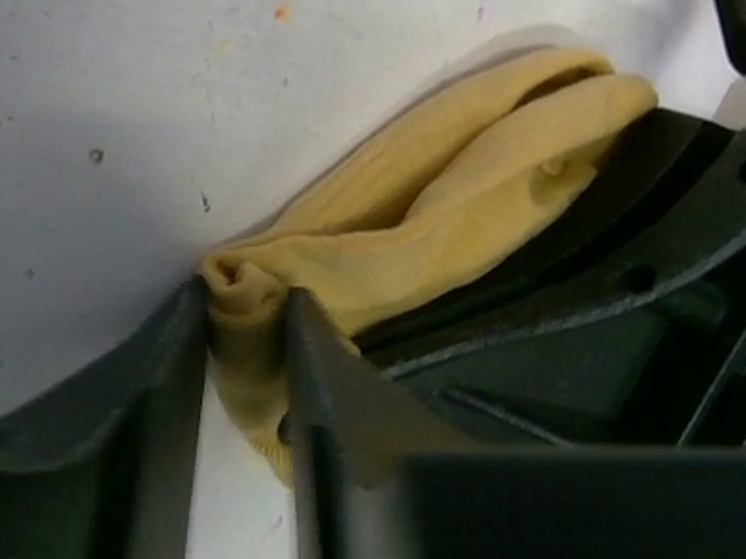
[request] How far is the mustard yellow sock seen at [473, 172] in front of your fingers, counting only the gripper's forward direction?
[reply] 3.0 centimetres.
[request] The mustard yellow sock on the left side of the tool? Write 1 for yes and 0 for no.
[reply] 0
